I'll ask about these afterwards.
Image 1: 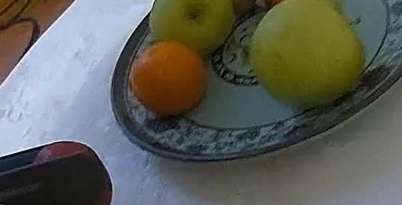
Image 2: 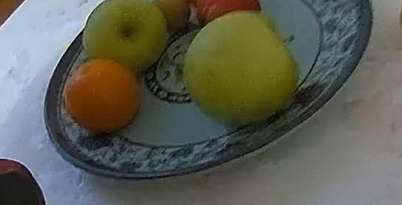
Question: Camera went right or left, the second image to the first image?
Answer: left

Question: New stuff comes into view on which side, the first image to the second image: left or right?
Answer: right

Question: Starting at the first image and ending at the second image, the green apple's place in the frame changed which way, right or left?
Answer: left

